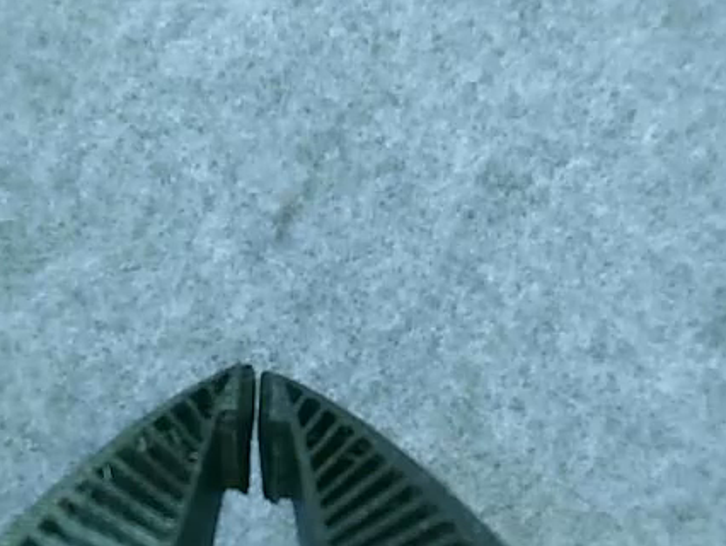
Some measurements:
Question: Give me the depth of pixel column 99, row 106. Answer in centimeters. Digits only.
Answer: 14.8

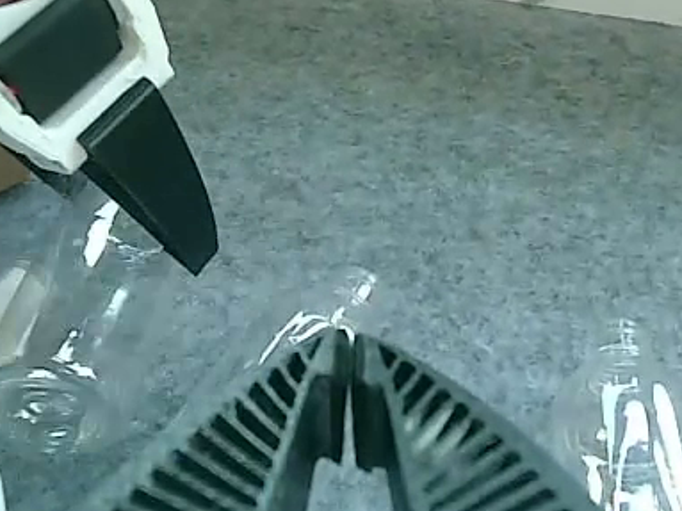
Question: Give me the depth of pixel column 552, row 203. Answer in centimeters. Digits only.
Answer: 30.9

